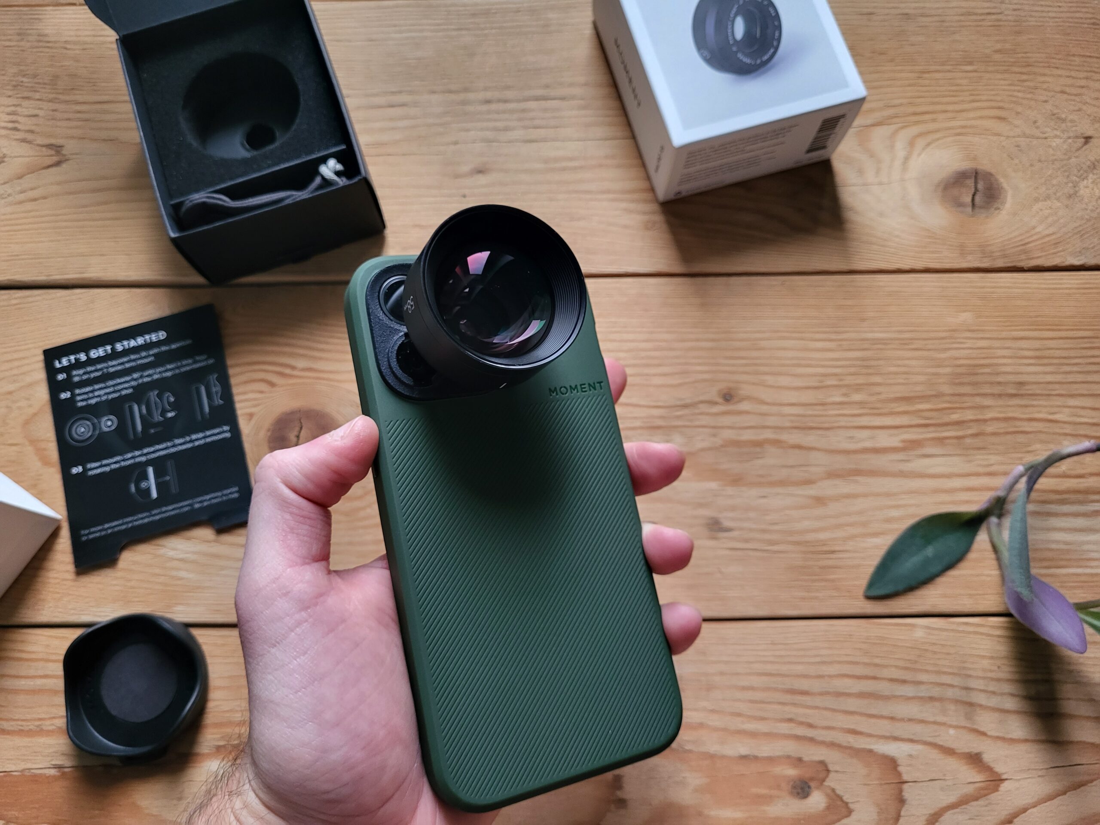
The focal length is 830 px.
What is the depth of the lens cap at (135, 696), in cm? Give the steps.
Edge pixels: (135, 613), (135, 762)
Physical span ≈ 5.6 cm
Span in pixels = 762 − 613 = 149 px
Depth = focal length × physical span ÷ span in pixels = 830 × 5.6 ÷ 149 = 31.2 cm
